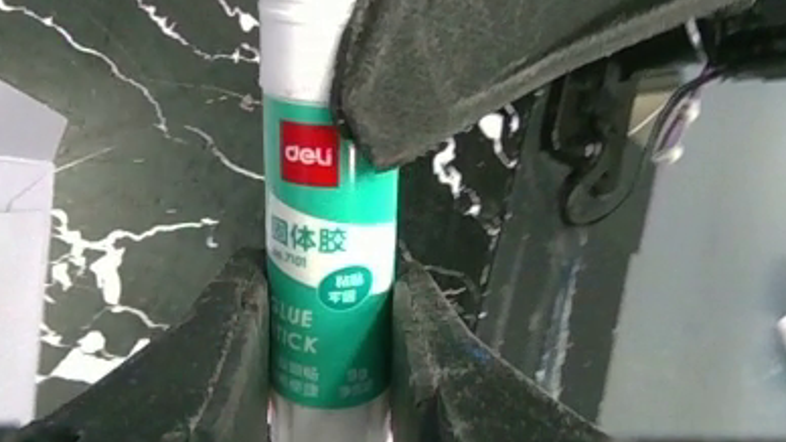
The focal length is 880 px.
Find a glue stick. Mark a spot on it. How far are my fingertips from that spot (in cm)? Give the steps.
Where the fingertips would meet: at (330, 271), depth: about 14.9 cm
Glue stick: at (327, 189), depth: about 11.8 cm
Forward = object depth - fingertip depth = 11.8 - 14.9 = -3.1 cm
Right of the fingertips: about 0.0 cm
Down from the fingertips: about -1.5 cm
Straight-line distance = sqrt(forward^2 + right^2 + down^2) = sqrt((-3.1)^2 + 0.0^2 + (-1.5)^2) = 3.4 cm
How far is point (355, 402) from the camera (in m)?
0.131
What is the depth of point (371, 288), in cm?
12.5
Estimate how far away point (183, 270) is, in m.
0.320
